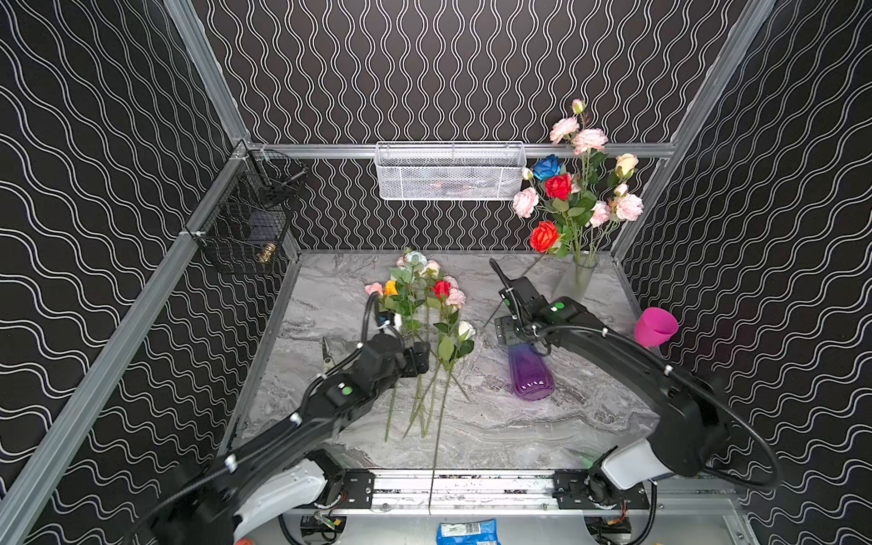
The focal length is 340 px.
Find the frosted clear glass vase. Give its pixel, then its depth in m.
(584, 262), 0.955 m
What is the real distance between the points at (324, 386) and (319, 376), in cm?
4.4
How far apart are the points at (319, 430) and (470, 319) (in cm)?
61.0
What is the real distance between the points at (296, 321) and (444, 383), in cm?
49.5
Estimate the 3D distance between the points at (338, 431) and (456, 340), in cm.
48.8
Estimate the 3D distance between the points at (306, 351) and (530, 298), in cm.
67.0
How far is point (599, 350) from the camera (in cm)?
52.3
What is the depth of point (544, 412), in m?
0.873
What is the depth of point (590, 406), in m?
0.880
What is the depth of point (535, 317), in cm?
60.3
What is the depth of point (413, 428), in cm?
85.0
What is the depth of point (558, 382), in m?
0.923
